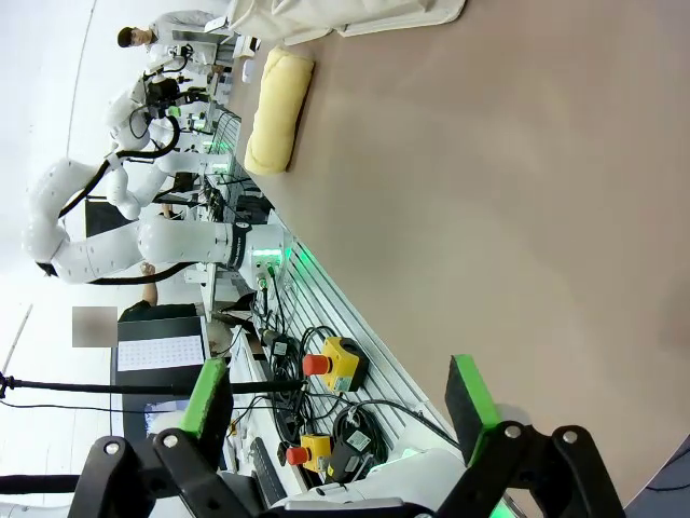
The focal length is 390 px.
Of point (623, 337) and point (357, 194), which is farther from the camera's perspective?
point (357, 194)

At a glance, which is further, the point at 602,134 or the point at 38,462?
the point at 38,462

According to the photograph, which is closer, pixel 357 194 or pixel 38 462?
pixel 357 194

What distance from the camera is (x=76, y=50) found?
3275 mm

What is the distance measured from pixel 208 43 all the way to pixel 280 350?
8.139ft

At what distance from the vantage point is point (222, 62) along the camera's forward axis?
2604mm

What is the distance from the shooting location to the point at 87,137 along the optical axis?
12.271 ft

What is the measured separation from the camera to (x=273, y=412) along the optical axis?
39.08 inches

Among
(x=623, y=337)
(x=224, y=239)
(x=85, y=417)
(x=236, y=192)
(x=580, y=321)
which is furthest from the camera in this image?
(x=85, y=417)

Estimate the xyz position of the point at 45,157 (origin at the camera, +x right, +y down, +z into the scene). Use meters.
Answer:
(-3.575, -1.299, 3.529)

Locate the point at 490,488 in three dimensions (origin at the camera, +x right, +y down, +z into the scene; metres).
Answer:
(0.036, 0.056, 0.083)

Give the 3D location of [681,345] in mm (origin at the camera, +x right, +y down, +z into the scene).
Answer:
(174, 41, 146)

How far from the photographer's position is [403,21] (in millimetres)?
358

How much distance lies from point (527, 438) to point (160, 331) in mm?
1404

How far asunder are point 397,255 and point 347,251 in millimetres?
100

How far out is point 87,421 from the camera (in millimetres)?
2852

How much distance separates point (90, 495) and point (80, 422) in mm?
3869

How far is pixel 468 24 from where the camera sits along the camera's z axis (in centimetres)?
29.3

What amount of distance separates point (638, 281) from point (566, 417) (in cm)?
9.5

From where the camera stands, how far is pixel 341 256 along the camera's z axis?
18.80 inches

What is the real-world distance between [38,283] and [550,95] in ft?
17.466

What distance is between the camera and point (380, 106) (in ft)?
1.371

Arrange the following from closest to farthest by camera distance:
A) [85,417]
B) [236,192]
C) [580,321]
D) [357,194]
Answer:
[580,321] < [357,194] < [236,192] < [85,417]
